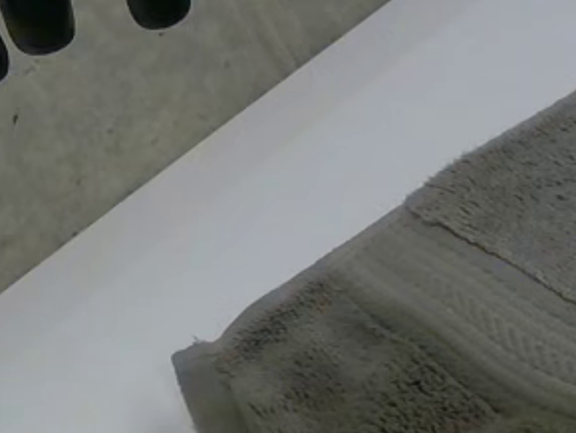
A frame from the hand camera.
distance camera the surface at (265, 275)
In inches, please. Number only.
13.7
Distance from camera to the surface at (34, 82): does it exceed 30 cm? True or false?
true
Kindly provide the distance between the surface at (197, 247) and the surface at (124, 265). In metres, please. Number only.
0.072
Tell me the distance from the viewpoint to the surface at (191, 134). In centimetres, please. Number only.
64.8
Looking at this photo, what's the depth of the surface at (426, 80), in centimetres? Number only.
44.8
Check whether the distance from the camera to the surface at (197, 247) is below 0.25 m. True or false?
false
